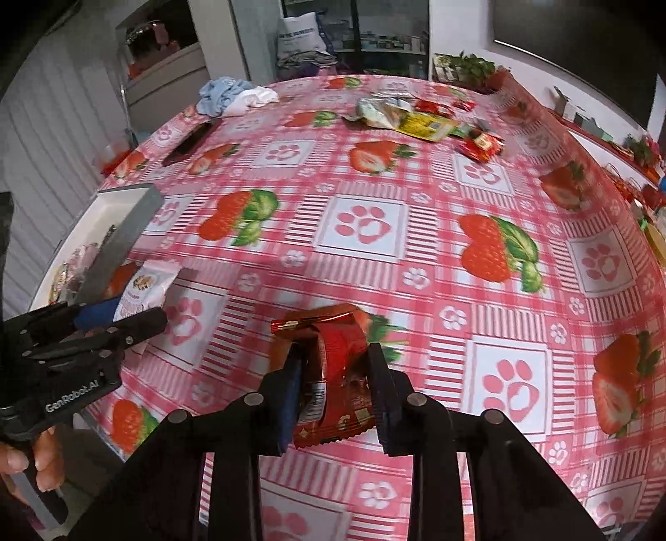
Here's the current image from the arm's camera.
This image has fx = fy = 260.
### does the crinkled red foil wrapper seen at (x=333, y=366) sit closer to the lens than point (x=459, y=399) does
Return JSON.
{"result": true}

